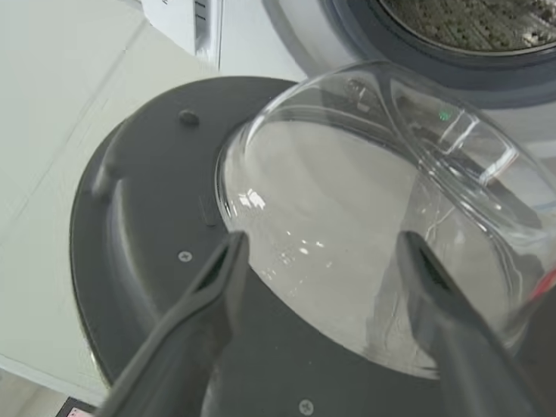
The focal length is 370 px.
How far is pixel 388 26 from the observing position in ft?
1.551

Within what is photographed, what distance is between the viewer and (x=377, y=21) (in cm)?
46.6

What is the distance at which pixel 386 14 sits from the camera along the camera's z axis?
47.5cm

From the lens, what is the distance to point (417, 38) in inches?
19.13

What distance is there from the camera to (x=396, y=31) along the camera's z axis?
0.478m

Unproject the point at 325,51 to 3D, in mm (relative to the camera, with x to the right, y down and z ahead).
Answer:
(63, -208, 502)

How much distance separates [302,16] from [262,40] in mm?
64

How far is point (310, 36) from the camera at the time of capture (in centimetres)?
49.2

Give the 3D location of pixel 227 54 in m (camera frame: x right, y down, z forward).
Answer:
(-0.072, -0.220, 0.558)

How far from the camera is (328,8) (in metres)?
0.442

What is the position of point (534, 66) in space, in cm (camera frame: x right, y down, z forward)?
(29.7, -16.6, 41.2)

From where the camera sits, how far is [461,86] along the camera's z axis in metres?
0.458

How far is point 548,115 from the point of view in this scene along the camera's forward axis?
42.6 cm
